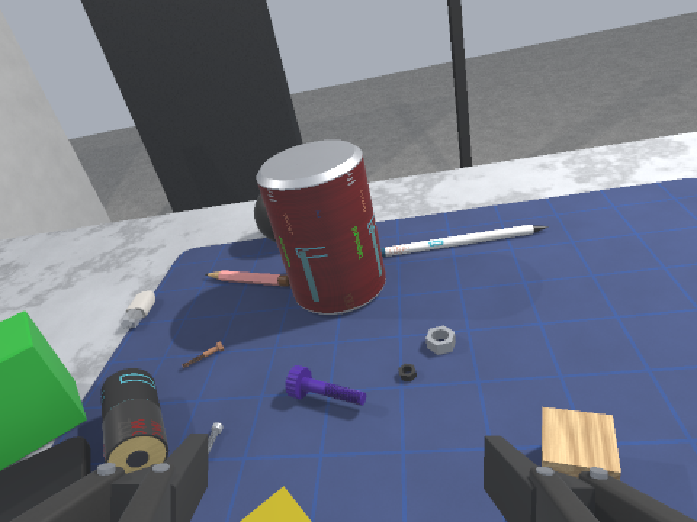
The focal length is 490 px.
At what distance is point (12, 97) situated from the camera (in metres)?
1.374

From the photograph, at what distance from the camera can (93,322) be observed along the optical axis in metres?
0.416

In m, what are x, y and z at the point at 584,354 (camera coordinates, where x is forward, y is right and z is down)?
(0.284, 0.135, 0.054)

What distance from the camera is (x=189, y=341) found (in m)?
0.366

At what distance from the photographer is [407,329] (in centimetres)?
33.0

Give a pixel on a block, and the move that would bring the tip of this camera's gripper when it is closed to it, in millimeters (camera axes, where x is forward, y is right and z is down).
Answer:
(578, 441), offset (40, 98, 6)

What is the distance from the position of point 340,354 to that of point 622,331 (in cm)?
17.0

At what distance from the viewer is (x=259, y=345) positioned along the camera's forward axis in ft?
1.134

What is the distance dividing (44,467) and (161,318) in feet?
0.473

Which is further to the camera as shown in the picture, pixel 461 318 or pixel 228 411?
pixel 461 318

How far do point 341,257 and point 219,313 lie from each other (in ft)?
0.408

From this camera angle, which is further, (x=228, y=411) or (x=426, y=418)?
(x=228, y=411)

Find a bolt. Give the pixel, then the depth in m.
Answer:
(305, 384), 0.288 m

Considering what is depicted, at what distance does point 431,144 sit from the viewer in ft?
9.274

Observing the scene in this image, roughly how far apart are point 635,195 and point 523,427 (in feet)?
0.854

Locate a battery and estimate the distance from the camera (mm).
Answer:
(132,421), 263 mm

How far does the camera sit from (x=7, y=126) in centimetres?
134.7

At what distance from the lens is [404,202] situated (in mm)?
489

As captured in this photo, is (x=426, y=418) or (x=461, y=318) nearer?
(x=426, y=418)

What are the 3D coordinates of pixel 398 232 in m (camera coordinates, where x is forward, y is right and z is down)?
(0.440, 0.045, -0.025)

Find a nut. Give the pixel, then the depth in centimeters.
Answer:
[410,374], 28.9 centimeters

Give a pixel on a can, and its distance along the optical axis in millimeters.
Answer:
(324, 225), 314 millimeters
